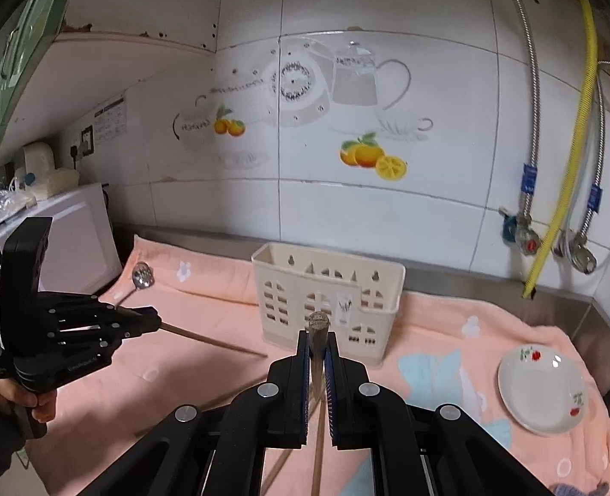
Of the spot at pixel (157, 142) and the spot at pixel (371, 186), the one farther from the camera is the spot at pixel (157, 142).
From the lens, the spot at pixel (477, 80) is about 25.8 cm away.
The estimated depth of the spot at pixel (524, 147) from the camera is 26.7 cm.
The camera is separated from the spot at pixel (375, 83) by 31.5 cm.
